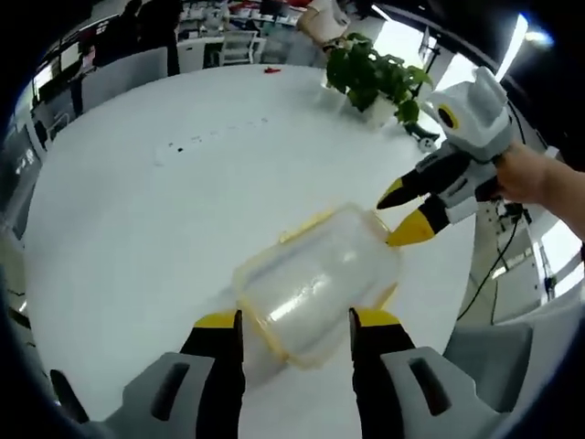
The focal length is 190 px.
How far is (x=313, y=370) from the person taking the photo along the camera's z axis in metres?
0.17

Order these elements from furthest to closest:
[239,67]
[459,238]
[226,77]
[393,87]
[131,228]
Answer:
[239,67] → [226,77] → [393,87] → [459,238] → [131,228]

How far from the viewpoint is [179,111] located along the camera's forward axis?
0.37 meters

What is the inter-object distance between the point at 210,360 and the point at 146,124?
51.7 centimetres

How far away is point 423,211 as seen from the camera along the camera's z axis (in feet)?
0.51

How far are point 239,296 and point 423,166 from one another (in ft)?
0.87

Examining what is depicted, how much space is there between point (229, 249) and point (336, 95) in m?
0.74

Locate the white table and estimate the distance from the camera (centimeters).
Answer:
(137, 229), 20.5 centimeters

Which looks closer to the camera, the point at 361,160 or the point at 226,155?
the point at 226,155

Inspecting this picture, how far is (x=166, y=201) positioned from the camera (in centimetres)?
24.1

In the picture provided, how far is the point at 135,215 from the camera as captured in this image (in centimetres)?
21.4

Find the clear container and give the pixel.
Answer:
(315,283)

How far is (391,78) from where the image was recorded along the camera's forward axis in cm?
40.8

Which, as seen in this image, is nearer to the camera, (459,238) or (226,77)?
(459,238)

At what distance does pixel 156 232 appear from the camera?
21.3 cm

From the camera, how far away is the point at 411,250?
311 millimetres

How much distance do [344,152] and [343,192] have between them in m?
0.13

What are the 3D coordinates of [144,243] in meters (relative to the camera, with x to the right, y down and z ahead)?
(-0.204, 0.031, 0.199)

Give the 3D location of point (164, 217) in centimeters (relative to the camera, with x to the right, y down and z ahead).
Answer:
(-18.9, -0.4, 22.8)
